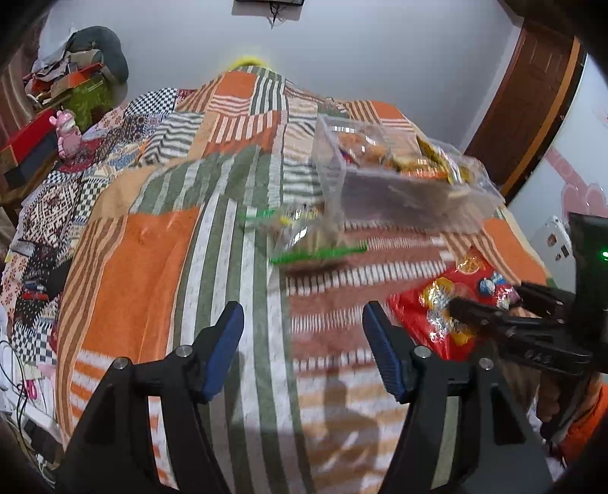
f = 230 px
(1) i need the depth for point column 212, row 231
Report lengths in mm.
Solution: 215 millimeters.
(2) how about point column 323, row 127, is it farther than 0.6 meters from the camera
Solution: No.
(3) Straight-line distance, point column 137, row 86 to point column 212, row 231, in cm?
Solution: 165.6 centimeters.
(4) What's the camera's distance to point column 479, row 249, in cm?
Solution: 26.0 centimeters.
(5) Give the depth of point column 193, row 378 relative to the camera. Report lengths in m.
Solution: 0.064 meters.
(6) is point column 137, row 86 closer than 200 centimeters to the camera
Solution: Yes.
